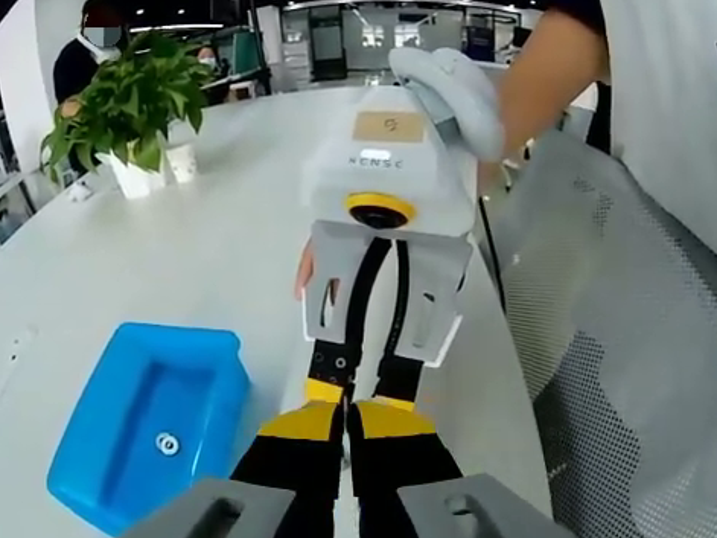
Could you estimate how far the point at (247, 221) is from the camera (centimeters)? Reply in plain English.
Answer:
The distance from the camera to the point at (247, 221) is 44.1 centimeters.
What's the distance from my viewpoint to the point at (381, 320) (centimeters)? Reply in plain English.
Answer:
Measured from the camera, the point at (381, 320) is 28.9 centimeters away.
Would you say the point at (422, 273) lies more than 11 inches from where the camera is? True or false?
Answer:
false
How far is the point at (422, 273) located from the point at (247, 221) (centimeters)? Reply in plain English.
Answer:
The point at (422, 273) and the point at (247, 221) are 34.8 centimeters apart.
